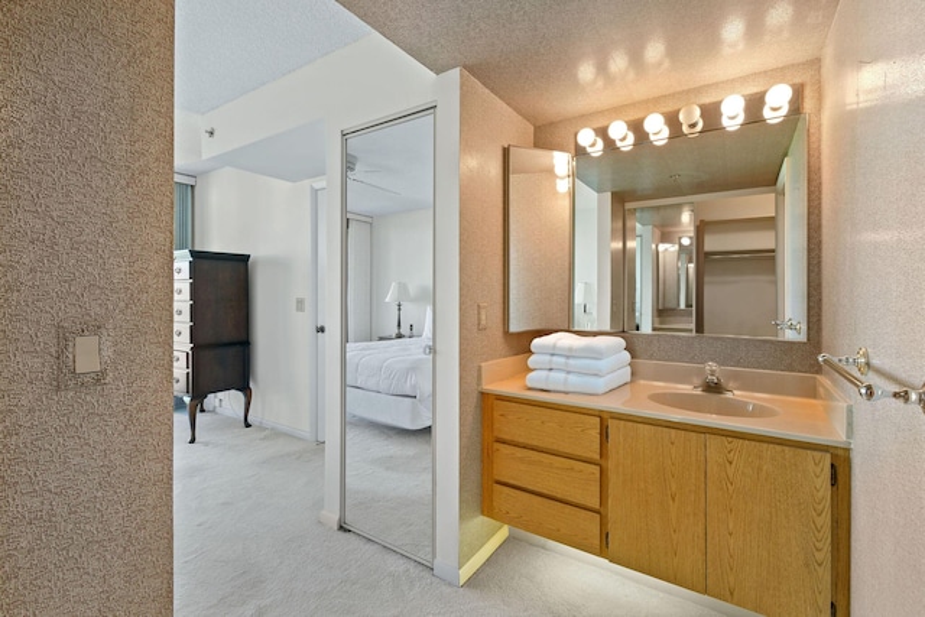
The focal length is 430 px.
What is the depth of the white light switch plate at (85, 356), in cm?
86.4
